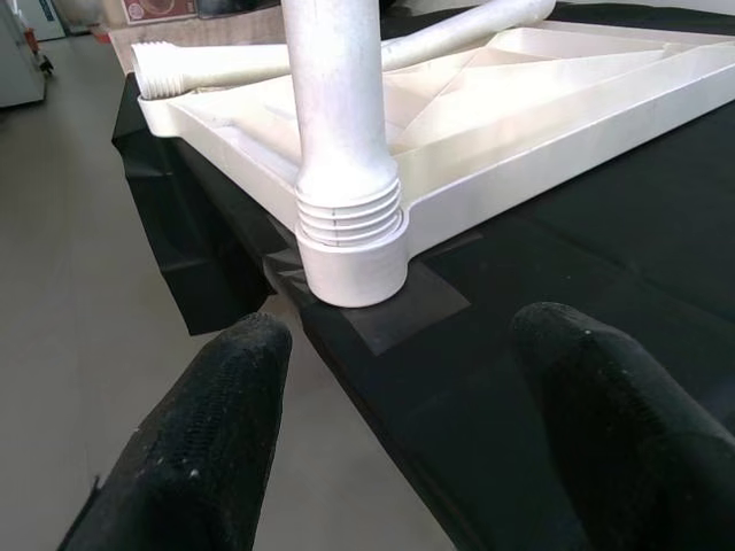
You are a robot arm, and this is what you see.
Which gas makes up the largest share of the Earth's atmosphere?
Nitrogen makes up the largest share of the Earth's atmosphere.
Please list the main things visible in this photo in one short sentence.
The photo shows a white plastic frame with detached-looking and upright legs, a black covering beneath it, a grey floor and two dark gripper fingers.
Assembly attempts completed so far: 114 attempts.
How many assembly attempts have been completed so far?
114 attempts
How far is the spot at (350, 246) from where the picture was taken?
20.7 centimetres.
Taking depth into account, what's the distance between pixel (338, 325) and pixel (317, 62)?
11.8 centimetres.
What is the distance between pixel (656, 46) and the spot at (350, 246), measured point to point?
48.5 centimetres.
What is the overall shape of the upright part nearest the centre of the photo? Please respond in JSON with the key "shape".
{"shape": "cylindrical"}
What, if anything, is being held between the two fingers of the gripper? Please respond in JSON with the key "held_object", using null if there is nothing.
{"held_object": null}
